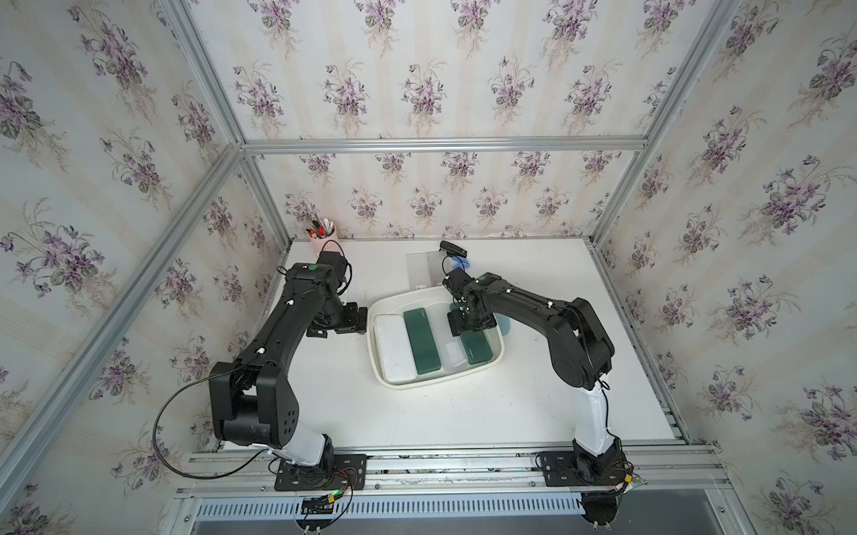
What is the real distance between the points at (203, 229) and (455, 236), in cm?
80.8
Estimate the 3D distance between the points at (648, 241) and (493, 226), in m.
0.498
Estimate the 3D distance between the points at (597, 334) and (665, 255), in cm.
59.1
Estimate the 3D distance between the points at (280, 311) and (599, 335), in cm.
52.6
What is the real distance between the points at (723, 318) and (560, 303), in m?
0.495
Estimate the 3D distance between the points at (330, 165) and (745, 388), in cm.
121.0
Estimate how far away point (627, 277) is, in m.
1.109
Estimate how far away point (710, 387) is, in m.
0.794
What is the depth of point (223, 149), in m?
0.902
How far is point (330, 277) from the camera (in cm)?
60.3
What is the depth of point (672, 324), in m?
0.913
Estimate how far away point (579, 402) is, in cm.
60.0
